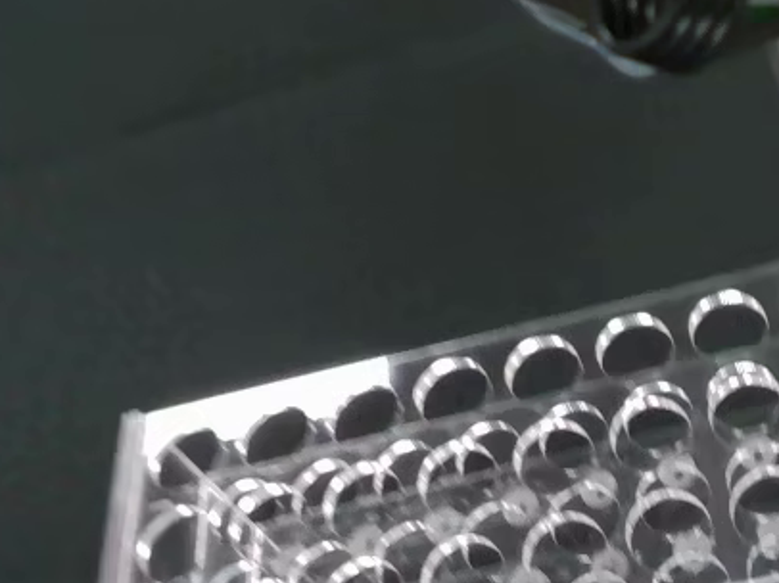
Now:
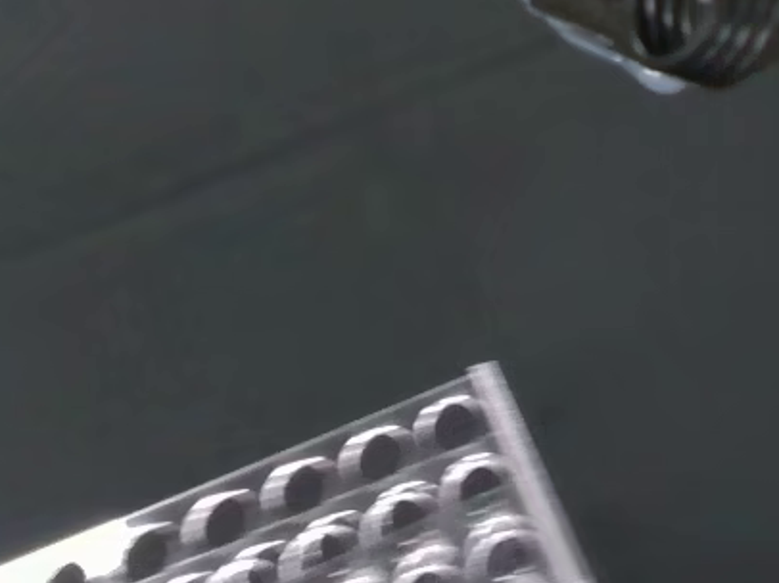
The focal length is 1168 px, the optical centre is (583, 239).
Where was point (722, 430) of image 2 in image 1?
out of view
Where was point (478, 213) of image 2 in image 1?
out of view
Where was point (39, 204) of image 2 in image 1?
out of view
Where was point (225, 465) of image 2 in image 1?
[676, 277]
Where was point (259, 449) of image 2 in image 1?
[715, 266]
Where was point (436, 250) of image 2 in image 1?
out of view
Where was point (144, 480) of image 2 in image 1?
[589, 280]
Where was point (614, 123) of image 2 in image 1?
out of view
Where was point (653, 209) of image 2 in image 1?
out of view
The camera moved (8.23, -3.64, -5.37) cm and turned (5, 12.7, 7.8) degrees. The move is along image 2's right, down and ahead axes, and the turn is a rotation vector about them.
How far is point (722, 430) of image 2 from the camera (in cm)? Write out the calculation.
Match in image 1: out of view, so can't triangulate
Depth ≈ 42.1 cm
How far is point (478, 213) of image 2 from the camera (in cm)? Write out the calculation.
Match in image 1: out of view, so can't triangulate
Depth ≈ 50.6 cm
